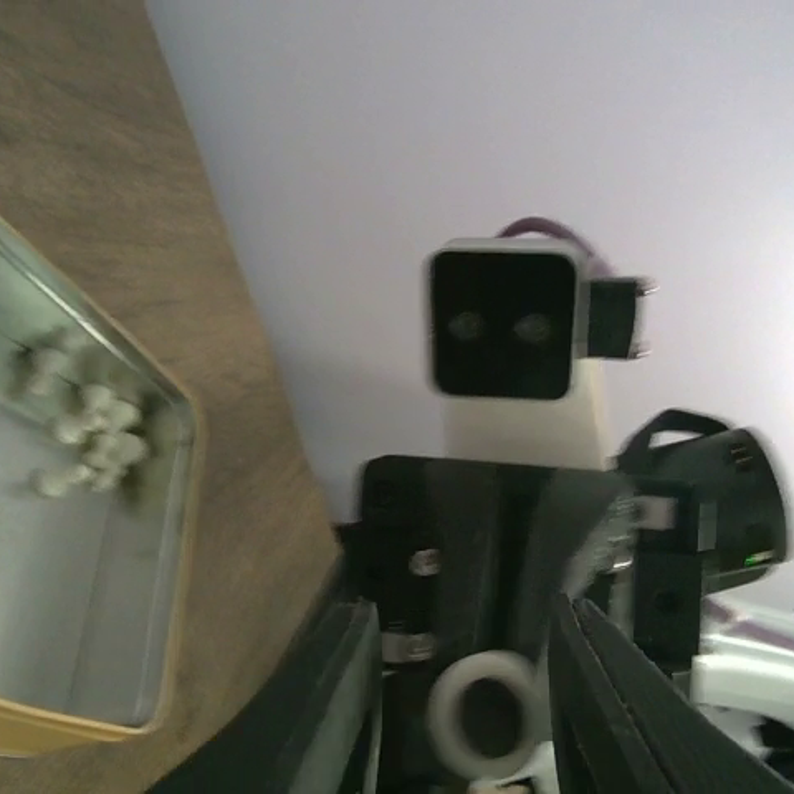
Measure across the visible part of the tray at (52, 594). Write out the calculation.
Physical span ≈ 20.4 cm
Edge pixels: (63, 277), (63, 745)
Apparent span = 745 − 277 = 468 px
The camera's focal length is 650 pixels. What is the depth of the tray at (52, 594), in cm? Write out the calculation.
Depth = focal length × physical span ÷ apparent span = 650 × 20.4 ÷ 468 = 28.3 cm
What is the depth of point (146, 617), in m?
0.320
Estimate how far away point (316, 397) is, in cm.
70.7
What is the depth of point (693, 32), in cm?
58.0
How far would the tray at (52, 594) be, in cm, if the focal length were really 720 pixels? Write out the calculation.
Depth = focal length × physical span ÷ apparent span = 720 × 20.4 ÷ 468 = 31.4 cm
